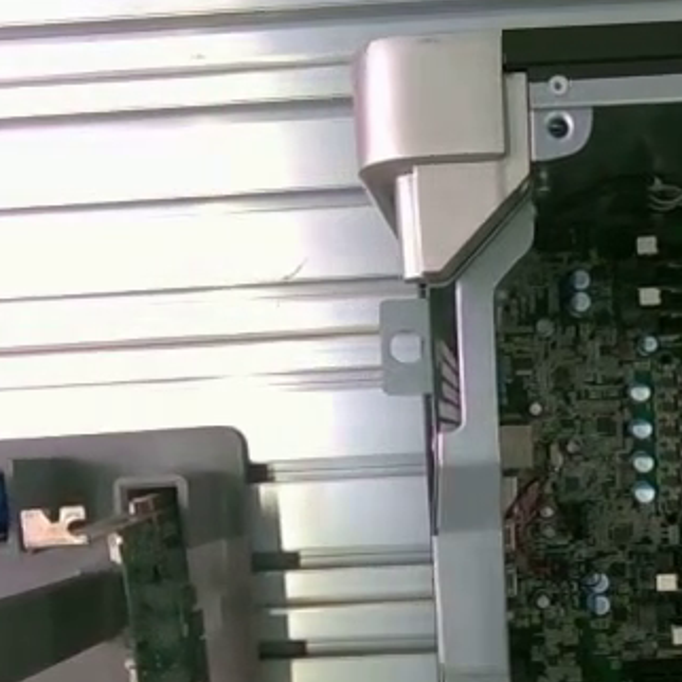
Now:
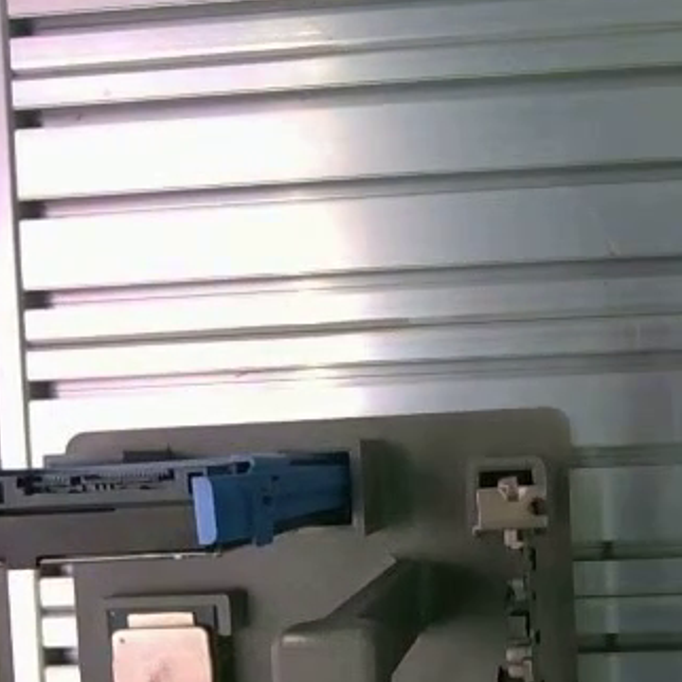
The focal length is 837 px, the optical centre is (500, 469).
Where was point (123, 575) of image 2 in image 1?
out of view
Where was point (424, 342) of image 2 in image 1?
[108, 363]
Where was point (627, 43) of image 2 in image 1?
[294, 75]
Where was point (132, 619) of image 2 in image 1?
out of view
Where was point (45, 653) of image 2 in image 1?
out of view
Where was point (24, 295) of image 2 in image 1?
out of view
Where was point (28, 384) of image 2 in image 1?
out of view
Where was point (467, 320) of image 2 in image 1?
[147, 342]
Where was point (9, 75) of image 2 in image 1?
out of view
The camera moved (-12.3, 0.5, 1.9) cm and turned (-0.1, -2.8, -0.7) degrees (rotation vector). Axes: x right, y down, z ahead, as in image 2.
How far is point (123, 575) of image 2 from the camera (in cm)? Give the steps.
In image 1: out of view, so can't triangulate
Estimated depth ≈ 36.2 cm
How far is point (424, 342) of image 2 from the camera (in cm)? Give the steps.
In image 1: (108, 363)
Lens distortion: small
Without the rotation = (108, 363) rotated by (0.1, 2.8, 0.7) degrees = (158, 359)
Disparity in x = 158 − 424 = -266 px
Pixels from centre = 158 − 500 = -342 px
Depth = (focal length × move right − pixels from centre × move ahead) ÷ disparity = (837 × (-12.3) − (-342) × 1.9) ÷ (-266) = (-10295.1 − (-649.8)) ÷ (-266) = -9645.3 ÷ (-266) = 36.3 cm
